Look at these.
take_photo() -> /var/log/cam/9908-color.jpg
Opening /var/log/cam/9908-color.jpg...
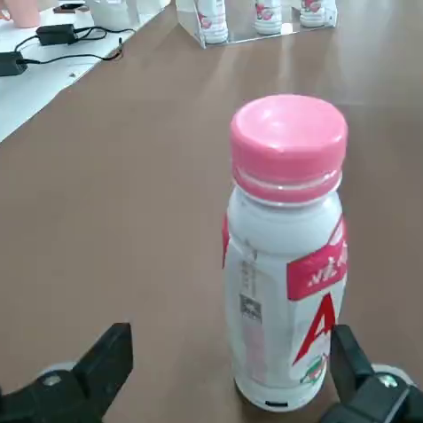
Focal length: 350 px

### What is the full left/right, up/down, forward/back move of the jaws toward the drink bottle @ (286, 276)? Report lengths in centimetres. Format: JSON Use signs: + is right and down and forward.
{"right_cm": 2.2, "down_cm": -3.1, "forward_cm": -2.1}

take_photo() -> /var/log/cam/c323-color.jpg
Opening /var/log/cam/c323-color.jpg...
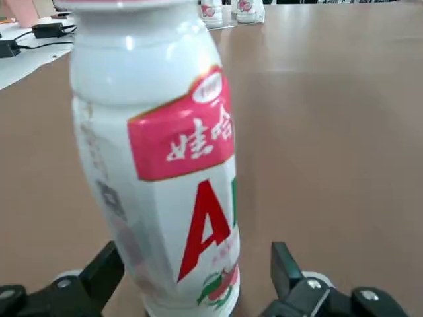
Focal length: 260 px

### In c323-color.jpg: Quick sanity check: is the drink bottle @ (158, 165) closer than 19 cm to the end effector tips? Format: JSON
{"result": true}

